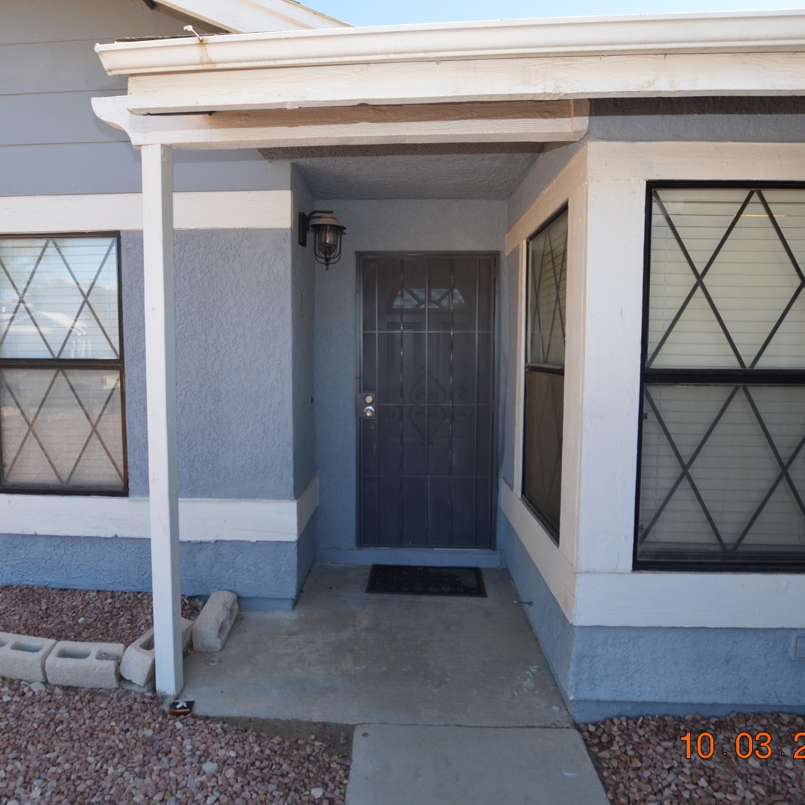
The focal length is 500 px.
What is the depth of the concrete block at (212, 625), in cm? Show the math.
Edge pixels: (229, 590), (200, 651)
Actual span ≈ 37.1 cm
Span in pixels = sqrt((229 - 200)^2 + (651 - 590)^2) = 68 px
Distance from the camera = focal length * actual span / span in pixels = 500 * 37.1 / 68 = 272.8 cm
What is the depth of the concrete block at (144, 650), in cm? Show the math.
Edge pixels: (124, 679), (187, 618)
Actual span ≈ 43.3 cm
Span in pixels = sqrt((187 - 124)^2 + (679 - 618)^2) = 88 px
Distance from the camera = focal length * actual span / span in pixels = 500 * 43.3 / 88 = 246.0 cm
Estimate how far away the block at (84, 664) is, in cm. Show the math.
Edge pixels: (45, 662), (118, 666)
Actual span ≈ 35.4 cm
Span in pixels = sqrt((118 - 45)^2 + (666 - 662)^2) = 73 px
Distance from the camera = focal length * actual span / span in pixels = 500 * 35.4 / 73 = 242.5 cm
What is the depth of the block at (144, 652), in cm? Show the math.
Edge pixels: (124, 678), (187, 618)
Actual span ≈ 43.1 cm
Span in pixels = sqrt((187 - 124)^2 + (678 - 618)^2) = 87 px
Distance from the camera = focal length * actual span / span in pixels = 500 * 43.1 / 87 = 247.7 cm
